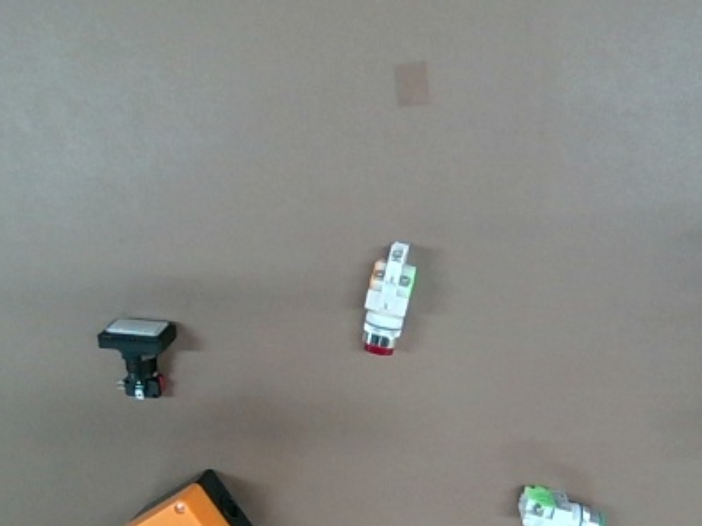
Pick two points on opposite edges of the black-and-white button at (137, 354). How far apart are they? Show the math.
Real span ≈ 6.5 cm
Endpoints: (137, 318), (137, 398)
Apparent span = 398 − 318 = 80 px
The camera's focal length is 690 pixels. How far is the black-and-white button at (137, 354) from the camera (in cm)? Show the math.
Depth = focal length × real span ÷ apparent span = 690 × 6.5 ÷ 80 = 56.1 cm
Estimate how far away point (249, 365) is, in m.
0.550
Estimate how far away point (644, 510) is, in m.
0.556
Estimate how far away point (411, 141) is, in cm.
49.9
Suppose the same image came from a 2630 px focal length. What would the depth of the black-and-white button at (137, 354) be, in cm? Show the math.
Depth = focal length × real span ÷ apparent span = 2630 × 6.5 ÷ 80 = 213.7 cm
